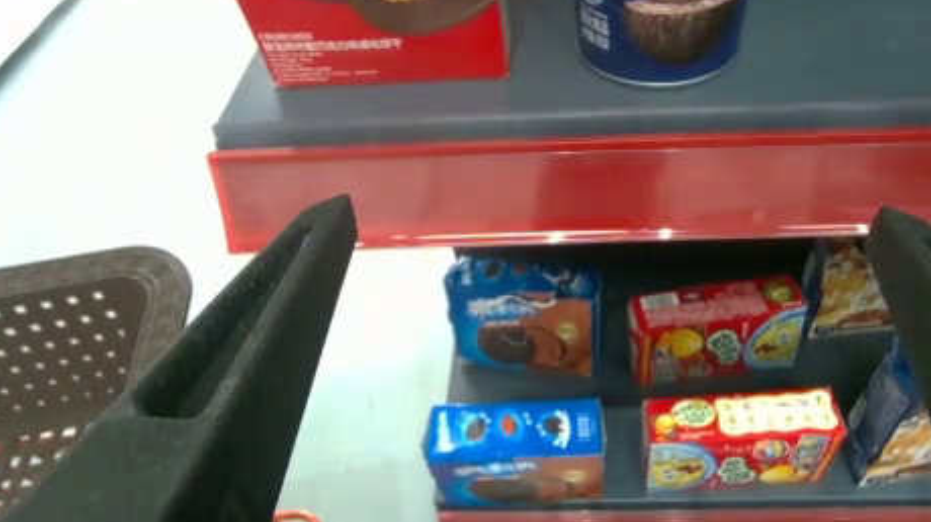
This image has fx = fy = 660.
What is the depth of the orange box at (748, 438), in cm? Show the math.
Physical size ≈ 14.0 cm
Endpoints: (645, 446), (845, 432)
Size in pixels = √((845 - 645)² + (446 - 432)²) = 200 px
Depth = focal length × physical size / size in pixels = 660 × 14.0 / 200 = 46.2 cm
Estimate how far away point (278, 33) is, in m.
0.230
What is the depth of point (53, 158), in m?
1.491
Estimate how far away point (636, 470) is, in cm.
50.8
